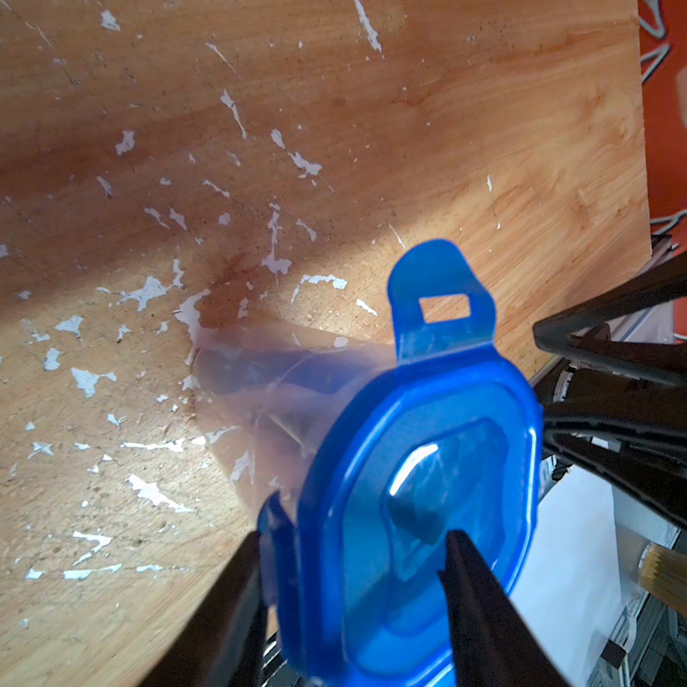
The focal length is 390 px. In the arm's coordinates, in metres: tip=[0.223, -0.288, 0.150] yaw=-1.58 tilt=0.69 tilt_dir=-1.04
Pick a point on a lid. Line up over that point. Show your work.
Lid: pixel (430, 449)
Where the gripper would land: (358, 550)
Error right in the image ≈ 0.016 m
Error up in the image ≈ 0.023 m
Image right, in the arm's axes = (cos(yaw), sin(yaw)) = (cos(-1.58), sin(-1.58)) = (-0.009, -1.000)
Image up, in the arm's axes = (-sin(yaw), cos(yaw)) = (1.000, -0.009)
Move = error right × image right + error up × image up = 0.016 × (-0.009, -1.000) + 0.023 × (1.000, -0.009) = (0.023, -0.016) m
New position = tip + move = (0.223, -0.288) + (0.023, -0.016) = (0.246, -0.304) m
Distance to move = √(0.023² + (-0.016)²) = 0.028 m
Already lined up (within 0.02 m)? 0.028 ≥ 0.02, so no
